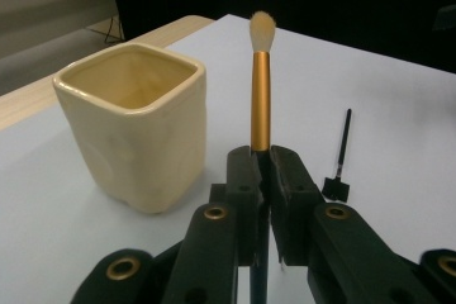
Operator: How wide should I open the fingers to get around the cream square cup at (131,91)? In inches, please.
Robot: around 3.9 inches
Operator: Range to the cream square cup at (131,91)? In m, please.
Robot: around 0.236 meters
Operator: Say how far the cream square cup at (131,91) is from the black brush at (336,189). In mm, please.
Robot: around 209 millimeters
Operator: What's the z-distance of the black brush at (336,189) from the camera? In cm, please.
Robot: around 26.4 centimeters
